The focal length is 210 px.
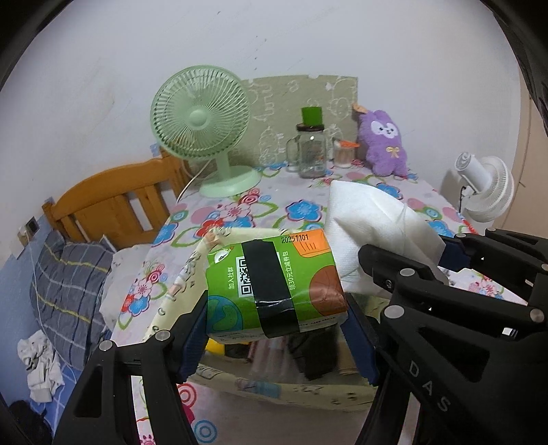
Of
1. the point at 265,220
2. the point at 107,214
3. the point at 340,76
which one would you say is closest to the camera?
the point at 265,220

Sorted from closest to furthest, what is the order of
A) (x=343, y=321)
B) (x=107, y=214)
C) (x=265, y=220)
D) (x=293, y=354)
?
(x=343, y=321), (x=293, y=354), (x=265, y=220), (x=107, y=214)

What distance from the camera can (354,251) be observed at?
0.12 metres

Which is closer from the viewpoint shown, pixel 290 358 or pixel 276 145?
pixel 290 358

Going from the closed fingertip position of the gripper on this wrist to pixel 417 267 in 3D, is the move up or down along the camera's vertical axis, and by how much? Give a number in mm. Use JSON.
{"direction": "up", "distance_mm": 22}

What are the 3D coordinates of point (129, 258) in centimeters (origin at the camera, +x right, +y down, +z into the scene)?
(-41.8, 5.5, 49.7)

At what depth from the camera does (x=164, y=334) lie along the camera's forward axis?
7.1 cm

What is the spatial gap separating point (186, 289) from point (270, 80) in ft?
1.93

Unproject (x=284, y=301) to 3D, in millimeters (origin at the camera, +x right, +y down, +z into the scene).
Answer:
(4, 30, 99)

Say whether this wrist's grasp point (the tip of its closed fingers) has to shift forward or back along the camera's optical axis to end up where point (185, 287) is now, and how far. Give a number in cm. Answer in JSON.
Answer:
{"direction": "forward", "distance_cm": 5.5}

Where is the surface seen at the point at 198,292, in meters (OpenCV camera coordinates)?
(-0.080, 0.055, 0.201)

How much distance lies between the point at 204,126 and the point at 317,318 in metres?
0.40

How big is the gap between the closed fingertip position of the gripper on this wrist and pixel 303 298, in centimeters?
3.4

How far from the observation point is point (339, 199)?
5.12 inches

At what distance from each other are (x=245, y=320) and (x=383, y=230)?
0.09m

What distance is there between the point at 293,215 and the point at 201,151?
24.1 cm

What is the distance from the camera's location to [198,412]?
156 millimetres

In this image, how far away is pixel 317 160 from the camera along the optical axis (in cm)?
50.4

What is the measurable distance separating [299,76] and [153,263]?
0.61 metres

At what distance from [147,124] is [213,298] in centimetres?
69.5

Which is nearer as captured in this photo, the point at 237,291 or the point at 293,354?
the point at 237,291

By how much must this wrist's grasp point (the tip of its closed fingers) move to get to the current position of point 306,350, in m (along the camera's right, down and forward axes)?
(0.029, 0.072, 0.049)

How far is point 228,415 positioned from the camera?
0.16 m

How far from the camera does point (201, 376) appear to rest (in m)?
0.11

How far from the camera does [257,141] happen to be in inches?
23.68

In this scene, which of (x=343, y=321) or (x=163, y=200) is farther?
(x=163, y=200)

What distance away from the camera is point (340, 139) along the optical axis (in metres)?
0.60
